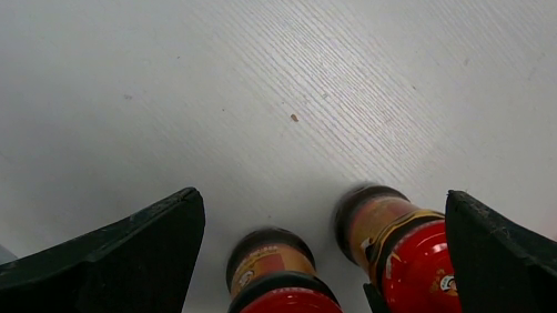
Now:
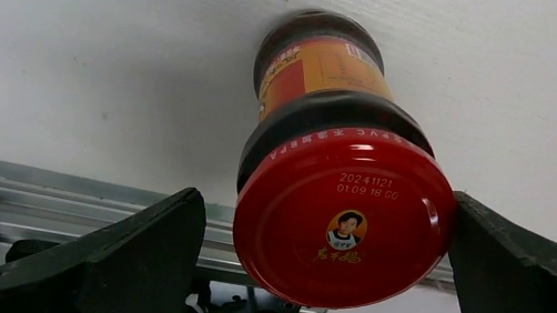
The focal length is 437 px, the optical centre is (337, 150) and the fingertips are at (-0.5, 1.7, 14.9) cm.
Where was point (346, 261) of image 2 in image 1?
out of view
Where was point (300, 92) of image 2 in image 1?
[279, 269]
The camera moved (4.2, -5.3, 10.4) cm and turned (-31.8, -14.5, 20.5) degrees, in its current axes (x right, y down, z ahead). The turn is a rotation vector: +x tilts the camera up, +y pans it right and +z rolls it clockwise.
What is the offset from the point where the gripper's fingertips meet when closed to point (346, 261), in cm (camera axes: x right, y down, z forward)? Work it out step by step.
Match in image 1: out of view, so can't triangulate
Depth: about 13.1 cm
Right of the camera = (x - centre x) * depth / focal length = (346 - 337) * 13.1 / 437 = 0.3 cm
Down from the camera = (y - centre y) * depth / focal length = (261 - 150) * 13.1 / 437 = 3.3 cm
Offset = (right, down, depth) - fingertips = (0.3, 3.3, 13.1) - (-0.5, 1.7, 14.9) = (0.8, 1.6, -1.8) cm
Between the fingers? yes
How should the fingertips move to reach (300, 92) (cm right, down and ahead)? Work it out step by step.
Match in image 1: (279, 269)
Lens distortion: small
Corrected for the turn = (279, 269) rotated by (31.8, 14.5, -20.5) degrees = (392, 16)
Parallax in x = 392 - 300 = 92 px
Pixels from centre = 392 - 337 = 55 px
Depth = (focal length * move right - pixels from centre * move ahead) / parallax = (437 * 4.2 - 55 * 10.4) / 92 = (1835.4 - 572) / 92 = 1263.4 / 92 = 13.7 cm
Right of the camera = (x - centre x) * depth / focal length = (300 - 337) * 13.7 / 437 = -1.2 cm
Down from the camera = (y - centre y) * depth / focal length = (92 - 150) * 13.7 / 437 = -1.8 cm
Offset = (right, down, depth) - fingertips = (-1.2, -1.8, 13.7) - (-0.5, 1.7, 14.9) = (-0.7, -3.5, -1.2) cm
Between the fingers? no
